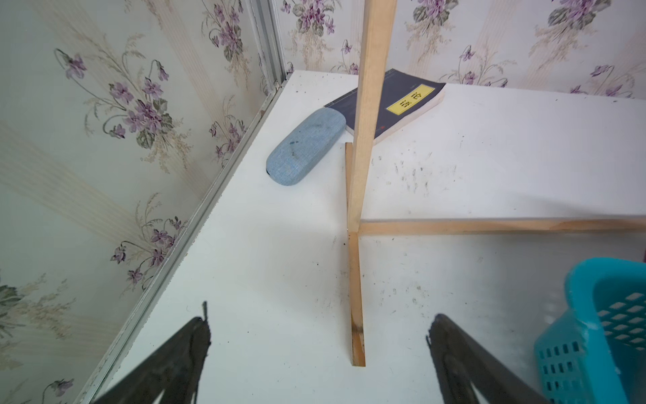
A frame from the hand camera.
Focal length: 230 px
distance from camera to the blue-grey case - 35.2 centimetres
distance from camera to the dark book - 41.8 centimetres
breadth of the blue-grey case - 6.6 centimetres
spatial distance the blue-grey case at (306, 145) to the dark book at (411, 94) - 22.6 centimetres
